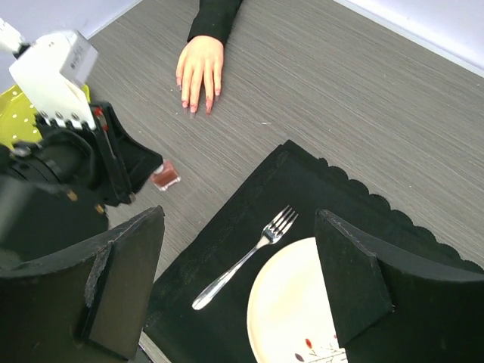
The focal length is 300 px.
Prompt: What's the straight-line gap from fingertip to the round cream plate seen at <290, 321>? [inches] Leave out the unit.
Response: 11.6

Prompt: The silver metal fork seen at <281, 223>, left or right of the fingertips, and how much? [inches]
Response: right 2.3

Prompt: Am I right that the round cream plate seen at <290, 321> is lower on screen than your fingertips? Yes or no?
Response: Yes

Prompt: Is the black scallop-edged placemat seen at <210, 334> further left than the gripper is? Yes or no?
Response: Yes

